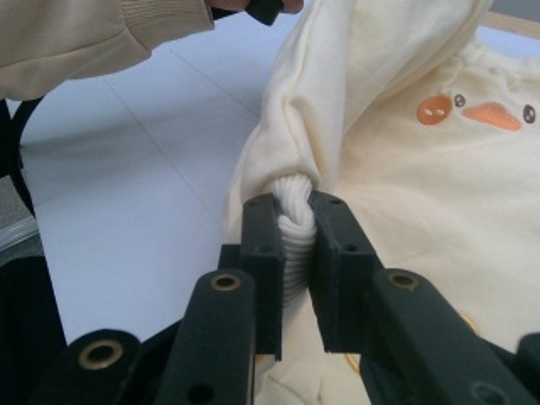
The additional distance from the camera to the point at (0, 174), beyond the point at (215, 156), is 0.794m.
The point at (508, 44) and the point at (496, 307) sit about 0.343m from each other.
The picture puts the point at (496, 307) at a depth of 0.180m.
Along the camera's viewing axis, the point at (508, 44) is 0.399m out.
